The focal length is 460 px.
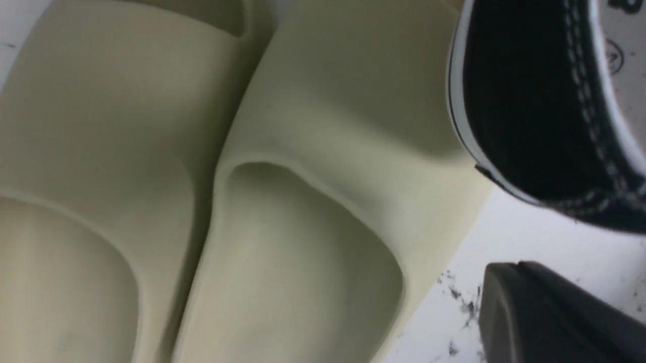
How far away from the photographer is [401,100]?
15.2 centimetres

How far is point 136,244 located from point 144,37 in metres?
0.078

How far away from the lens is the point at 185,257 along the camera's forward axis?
18.8 centimetres

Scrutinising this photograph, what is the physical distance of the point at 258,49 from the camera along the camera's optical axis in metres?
0.193

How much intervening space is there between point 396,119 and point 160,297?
117 millimetres

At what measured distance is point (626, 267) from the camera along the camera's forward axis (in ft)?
0.701

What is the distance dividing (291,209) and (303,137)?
55mm

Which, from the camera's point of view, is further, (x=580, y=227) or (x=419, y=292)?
(x=580, y=227)

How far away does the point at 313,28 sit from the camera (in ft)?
0.518

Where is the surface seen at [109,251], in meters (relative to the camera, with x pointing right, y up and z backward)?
(-0.093, -0.029, -0.201)

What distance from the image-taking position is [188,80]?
0.175 meters

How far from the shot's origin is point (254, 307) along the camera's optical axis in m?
0.210

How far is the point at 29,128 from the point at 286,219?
0.339ft

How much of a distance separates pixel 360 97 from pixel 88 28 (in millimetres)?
110

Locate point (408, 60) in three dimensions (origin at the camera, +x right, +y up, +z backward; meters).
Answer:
(0.029, 0.042, -0.155)

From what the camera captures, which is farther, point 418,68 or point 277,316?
point 277,316

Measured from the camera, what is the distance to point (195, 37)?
0.177 m

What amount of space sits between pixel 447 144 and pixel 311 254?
0.081m

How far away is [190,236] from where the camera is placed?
0.606 feet

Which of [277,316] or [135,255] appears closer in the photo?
[135,255]

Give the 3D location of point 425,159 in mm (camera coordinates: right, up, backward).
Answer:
(34, 9, -153)
